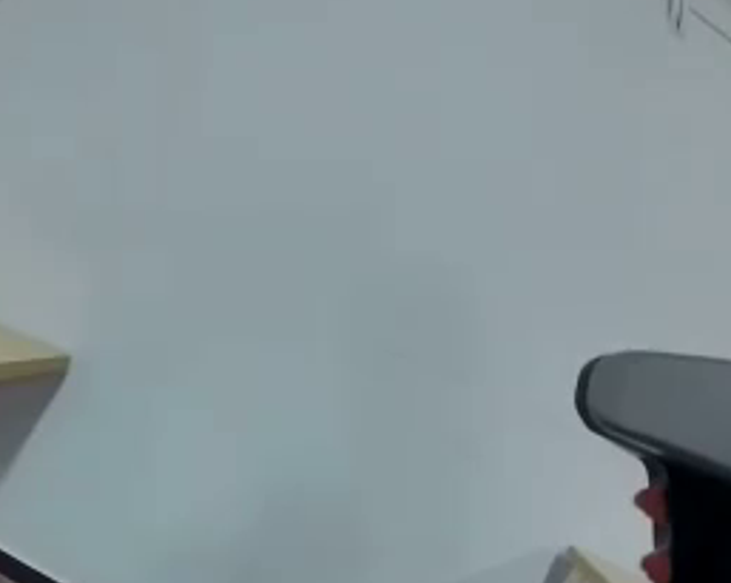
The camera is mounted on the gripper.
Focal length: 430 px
Judging by eye, pixel x=288, y=143 is 86.8 centimetres from the camera.
The camera sees pixel x=356, y=209 at a depth of 87.8 centimetres.
Pixel x=513, y=135 has a depth from the camera of 93.7 centimetres.
The distance between the camera and pixel x=240, y=314 comes out to 82.8 centimetres.
Between pixel x=493, y=570 and pixel x=86, y=493, the one closer to the camera is pixel x=86, y=493.
The distance from pixel x=356, y=209 to pixel x=288, y=143 is 18.1 centimetres.
